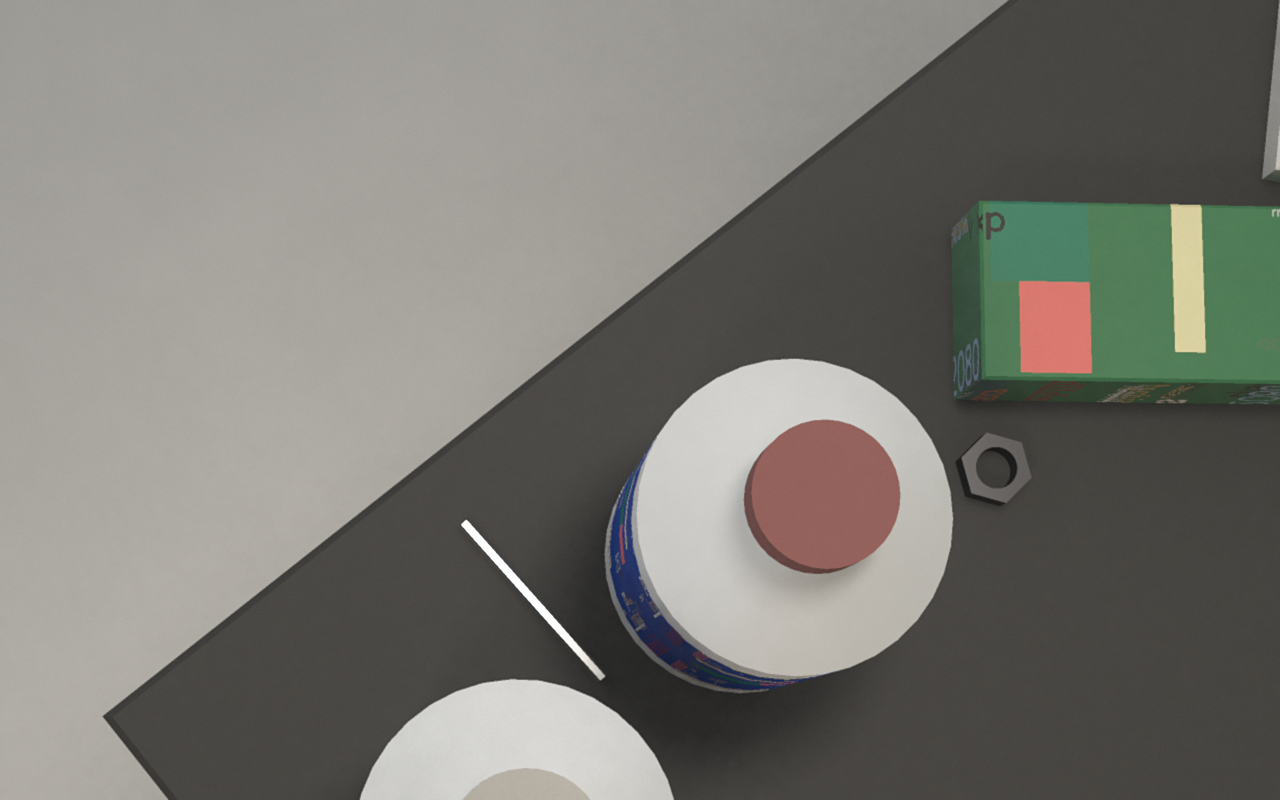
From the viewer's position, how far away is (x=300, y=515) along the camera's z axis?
1.562m

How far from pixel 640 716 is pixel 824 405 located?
13.5 centimetres

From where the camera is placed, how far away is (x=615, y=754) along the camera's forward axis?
1.753 feet

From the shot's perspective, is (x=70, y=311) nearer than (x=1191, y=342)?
No

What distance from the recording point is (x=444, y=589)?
0.660m

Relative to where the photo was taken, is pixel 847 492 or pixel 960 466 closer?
pixel 847 492

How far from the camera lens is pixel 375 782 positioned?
538mm

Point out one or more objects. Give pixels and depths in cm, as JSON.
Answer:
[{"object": "nut", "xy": [1011, 457], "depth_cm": 67.0}, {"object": "bottle", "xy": [779, 528], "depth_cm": 52.4}]

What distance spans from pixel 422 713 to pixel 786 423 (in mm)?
96

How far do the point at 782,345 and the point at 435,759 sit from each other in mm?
188

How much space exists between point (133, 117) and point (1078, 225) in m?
1.033

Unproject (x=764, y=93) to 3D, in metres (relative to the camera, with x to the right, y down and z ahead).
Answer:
(0.077, -0.189, 1.623)

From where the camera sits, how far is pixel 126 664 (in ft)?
5.055

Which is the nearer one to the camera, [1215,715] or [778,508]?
[778,508]

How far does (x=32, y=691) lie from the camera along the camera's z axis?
153.4 centimetres

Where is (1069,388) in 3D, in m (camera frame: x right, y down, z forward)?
(0.107, -0.003, 0.657)

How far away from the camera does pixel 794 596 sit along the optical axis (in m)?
0.546

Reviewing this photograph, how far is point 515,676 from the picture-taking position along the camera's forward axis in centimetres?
65.8
